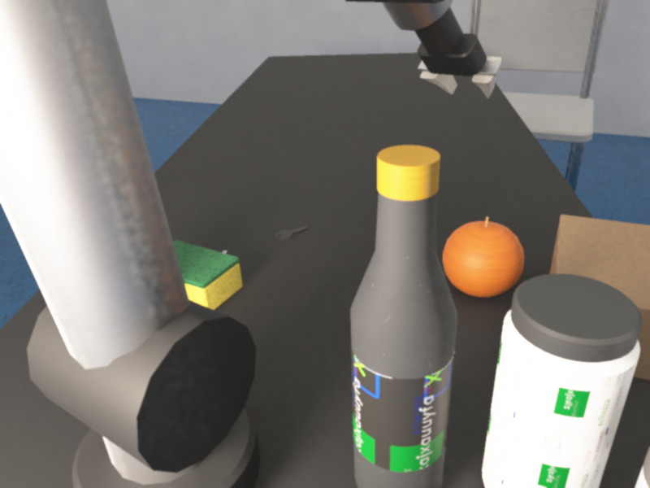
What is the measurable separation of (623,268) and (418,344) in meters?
0.276

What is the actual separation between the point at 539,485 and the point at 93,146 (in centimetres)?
29.9

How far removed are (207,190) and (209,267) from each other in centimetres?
29.4

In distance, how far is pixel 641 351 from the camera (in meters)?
0.433

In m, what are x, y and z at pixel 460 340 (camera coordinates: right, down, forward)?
(0.123, 0.088, 0.496)

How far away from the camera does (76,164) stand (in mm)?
231

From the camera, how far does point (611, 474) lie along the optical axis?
369 millimetres

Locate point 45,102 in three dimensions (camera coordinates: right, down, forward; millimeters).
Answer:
(-110, -55, 214)

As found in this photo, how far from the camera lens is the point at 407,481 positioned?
1.101 ft

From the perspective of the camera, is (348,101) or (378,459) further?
(348,101)

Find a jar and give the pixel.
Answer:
[560, 383]

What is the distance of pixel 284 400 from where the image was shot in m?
0.441

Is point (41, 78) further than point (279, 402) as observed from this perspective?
No

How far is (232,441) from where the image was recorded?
36.3 centimetres

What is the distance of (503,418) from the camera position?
0.317 meters

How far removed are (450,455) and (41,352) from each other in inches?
10.94

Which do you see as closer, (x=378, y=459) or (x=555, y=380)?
(x=555, y=380)

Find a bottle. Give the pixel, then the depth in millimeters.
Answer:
(403, 333), 282 millimeters

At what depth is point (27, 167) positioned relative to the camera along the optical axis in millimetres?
226
